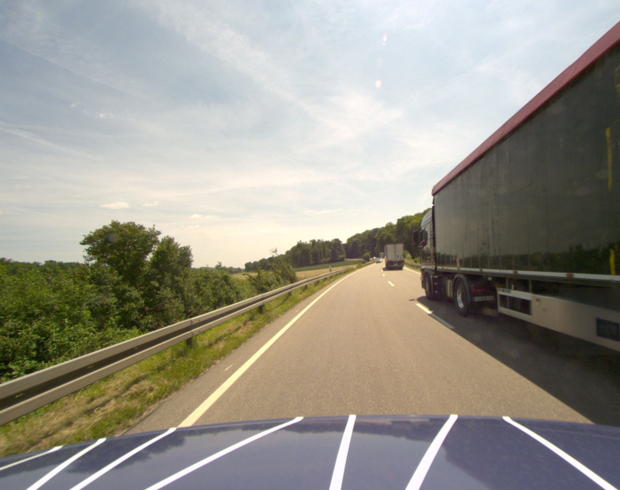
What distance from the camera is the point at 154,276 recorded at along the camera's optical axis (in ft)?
42.3

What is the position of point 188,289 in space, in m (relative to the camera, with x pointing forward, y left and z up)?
(15.33, 5.67, -2.18)

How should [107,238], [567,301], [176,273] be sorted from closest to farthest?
[567,301] < [107,238] < [176,273]

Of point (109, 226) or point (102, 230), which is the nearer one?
point (109, 226)

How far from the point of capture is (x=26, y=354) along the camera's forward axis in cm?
743

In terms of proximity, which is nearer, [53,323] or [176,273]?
[53,323]

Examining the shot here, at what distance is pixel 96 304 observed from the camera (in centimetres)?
979

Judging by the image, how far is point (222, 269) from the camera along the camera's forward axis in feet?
57.5

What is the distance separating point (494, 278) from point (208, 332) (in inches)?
223

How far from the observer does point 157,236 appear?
12.7 meters

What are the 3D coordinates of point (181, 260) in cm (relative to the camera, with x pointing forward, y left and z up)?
(1493, 577, -77)

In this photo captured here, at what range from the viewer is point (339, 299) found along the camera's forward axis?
43.4 feet

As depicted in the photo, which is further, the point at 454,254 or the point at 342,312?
the point at 342,312

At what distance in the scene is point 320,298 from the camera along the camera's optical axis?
45.5 feet

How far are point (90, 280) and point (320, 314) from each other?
701 centimetres

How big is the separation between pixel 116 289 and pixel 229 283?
639cm

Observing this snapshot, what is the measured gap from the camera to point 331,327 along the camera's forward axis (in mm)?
7639

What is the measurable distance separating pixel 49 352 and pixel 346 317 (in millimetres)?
7128

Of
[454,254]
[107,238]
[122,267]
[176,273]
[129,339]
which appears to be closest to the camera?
[454,254]

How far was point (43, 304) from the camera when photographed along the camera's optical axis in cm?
900

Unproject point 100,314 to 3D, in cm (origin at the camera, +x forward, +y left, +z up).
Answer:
(987, 612, -211)

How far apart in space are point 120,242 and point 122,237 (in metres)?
0.72

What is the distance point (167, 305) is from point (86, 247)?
124 inches
